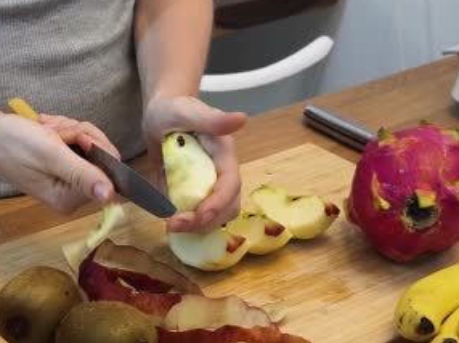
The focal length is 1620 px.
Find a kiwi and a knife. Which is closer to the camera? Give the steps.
Kiwi: pixel (106, 342), depth: about 102.8 cm
Knife: pixel (113, 170), depth: about 114.9 cm
Comparison: 102.8 < 114.9
Answer: kiwi
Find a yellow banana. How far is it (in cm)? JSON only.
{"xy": [443, 295], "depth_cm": 110.3}
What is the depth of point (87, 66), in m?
1.304
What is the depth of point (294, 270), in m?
1.209
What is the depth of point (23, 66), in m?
1.278
